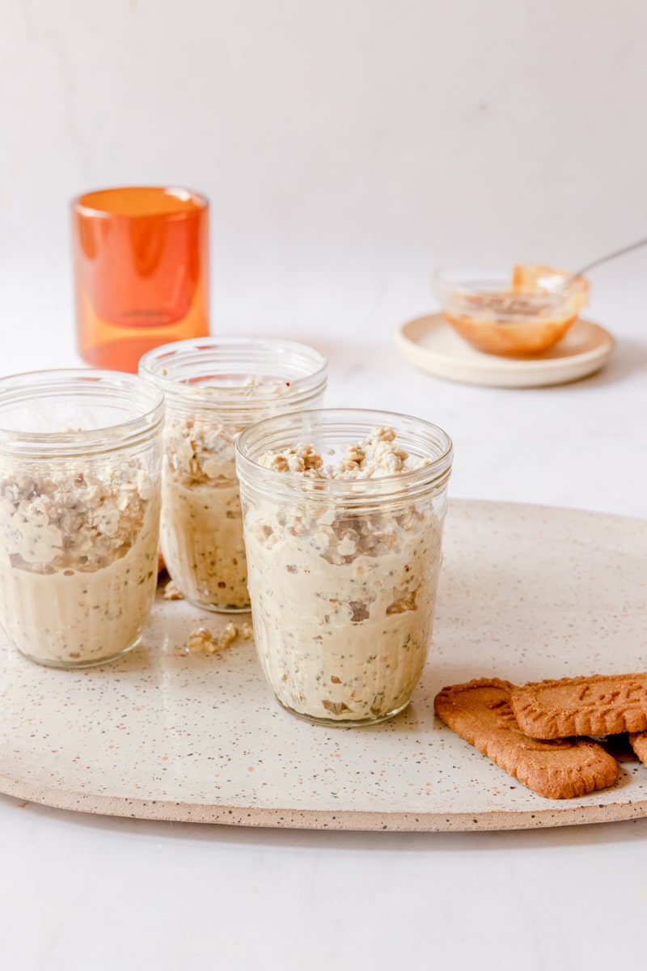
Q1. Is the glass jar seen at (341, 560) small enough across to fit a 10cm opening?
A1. yes

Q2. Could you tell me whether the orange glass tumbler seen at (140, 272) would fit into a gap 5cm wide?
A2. no

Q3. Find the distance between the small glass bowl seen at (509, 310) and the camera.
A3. roughly 106.8cm

